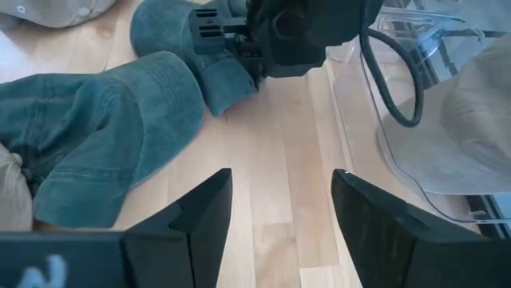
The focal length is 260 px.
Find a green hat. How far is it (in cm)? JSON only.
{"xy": [97, 129], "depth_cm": 28.5}
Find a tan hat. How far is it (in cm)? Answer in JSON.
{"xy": [53, 13], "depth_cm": 35.9}
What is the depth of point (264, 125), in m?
0.35
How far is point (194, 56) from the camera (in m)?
0.31
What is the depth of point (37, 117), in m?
0.27
